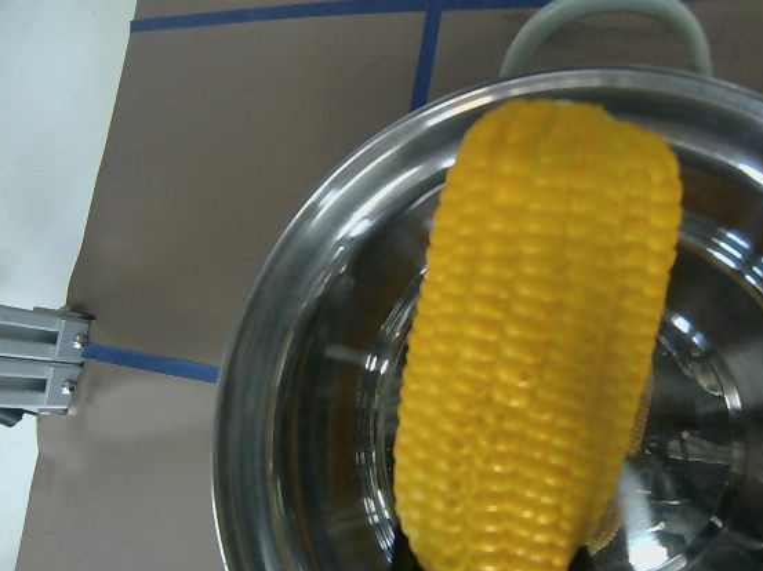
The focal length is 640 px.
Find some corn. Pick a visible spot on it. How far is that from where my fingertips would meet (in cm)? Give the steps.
Where the fingertips would meet: at (483, 562), depth ≈ 16.0 cm
Corn: at (551, 254), depth ≈ 12.5 cm
Ahead = object depth − fingertip depth = 12.5 − 16.0 = -3.5 cm
Right of the fingertips ≈ 1.1 cm
Down from the fingertips ≈ -7.3 cm
Total distance = √(ahead² + right² + down²) = √((-3.5)² + 1.1² + (-7.3)²) = 8.2 cm
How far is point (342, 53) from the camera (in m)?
0.395
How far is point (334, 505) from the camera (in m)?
0.265
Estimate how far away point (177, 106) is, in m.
0.432
